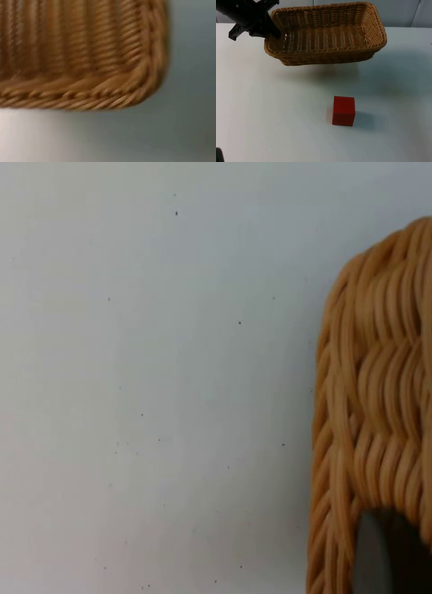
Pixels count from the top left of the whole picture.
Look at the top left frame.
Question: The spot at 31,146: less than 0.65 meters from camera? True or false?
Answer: True.

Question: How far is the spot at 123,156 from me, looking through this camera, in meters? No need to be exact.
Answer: Around 0.36 meters.

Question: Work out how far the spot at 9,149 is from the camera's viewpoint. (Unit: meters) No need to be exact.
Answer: Around 0.42 meters.

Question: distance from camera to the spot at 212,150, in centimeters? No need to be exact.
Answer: Around 33 centimeters.

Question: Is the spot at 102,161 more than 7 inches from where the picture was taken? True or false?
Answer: True.

